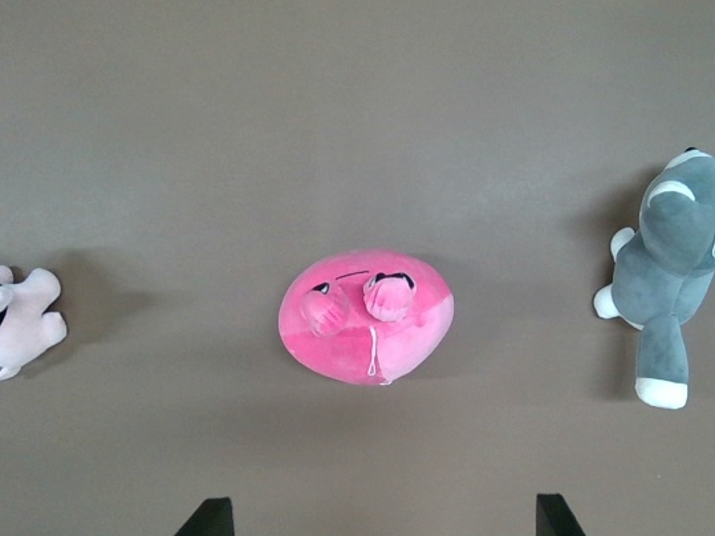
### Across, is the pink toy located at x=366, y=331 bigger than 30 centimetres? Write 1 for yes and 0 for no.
0

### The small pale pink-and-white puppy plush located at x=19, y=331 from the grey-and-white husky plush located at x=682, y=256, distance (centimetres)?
73.2

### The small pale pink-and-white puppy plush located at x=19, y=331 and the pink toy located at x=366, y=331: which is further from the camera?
small pale pink-and-white puppy plush

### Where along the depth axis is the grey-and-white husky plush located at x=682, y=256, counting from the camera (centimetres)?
50.7

